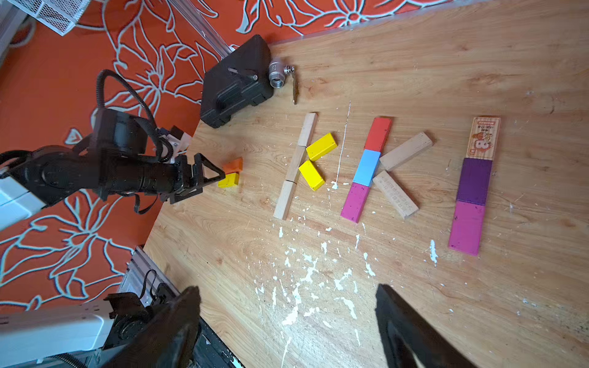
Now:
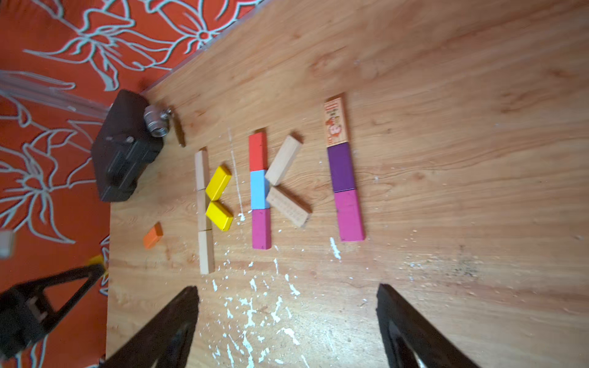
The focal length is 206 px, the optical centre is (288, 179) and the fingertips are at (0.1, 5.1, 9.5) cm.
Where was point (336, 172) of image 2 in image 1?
[467, 184]
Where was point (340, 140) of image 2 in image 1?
[485, 156]
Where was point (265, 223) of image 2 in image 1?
[363, 200]
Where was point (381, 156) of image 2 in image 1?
[526, 188]
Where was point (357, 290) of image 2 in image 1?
[444, 298]
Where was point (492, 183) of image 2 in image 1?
out of view
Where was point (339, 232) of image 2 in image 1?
[447, 238]
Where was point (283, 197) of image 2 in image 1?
[394, 184]
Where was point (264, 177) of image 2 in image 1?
[379, 159]
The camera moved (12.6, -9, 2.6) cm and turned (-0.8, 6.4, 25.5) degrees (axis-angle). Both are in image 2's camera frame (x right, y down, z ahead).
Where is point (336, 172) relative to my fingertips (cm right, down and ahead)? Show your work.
In image 1: (467, 184)
Lens distortion: small
Without the rotation = (467, 184) rotated by (0.8, -6.4, -25.5) degrees = (417, 114)
Shift in x = 417 − 336 = 81 px
Pixels from centre = 417 − 288 = 129 px
Depth = (focal length × move right − pixels from centre × move ahead) / shift = (206 × 12.6 − 129 × 2.6) / 81 = (2595.6 − 335.4) / 81 = 2260.2 / 81 = 27.9 cm
Right of the camera = (x − centre x) × depth / focal length = (336 − 288) × 27.9 / 206 = 6.5 cm
Down from the camera = (y − centre y) × depth / focal length = (172 − 179) × 27.9 / 206 = -0.9 cm
Offset = (right, down, depth) − fingertips = (6.5, -0.9, 27.9) − (0.1, 5.1, 9.5) = (6.4, -6.0, 18.4) cm
Between the fingers? no
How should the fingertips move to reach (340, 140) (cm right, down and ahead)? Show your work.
In image 1: (485, 156)
Lens distortion: small
Without the rotation = (485, 156) rotated by (0.8, -6.4, -25.5) degrees = (420, 84)
Shift in x = 420 − 340 = 80 px
Pixels from centre = 420 − 288 = 132 px
Depth = (focal length × move right − pixels from centre × move ahead) / shift = (206 × 12.6 − 132 × 2.6) / 80 = (2595.6 − 343.2) / 80 = 2252.4 / 80 = 28.2 cm
Right of the camera ≈ 7.2 cm
Down from the camera ≈ -5.0 cm
Offset = (right, down, depth) − fingertips = (7.2, -5.0, 28.2) − (0.1, 5.1, 9.5) = (7.1, -10.1, 18.7) cm
Between the fingers? no
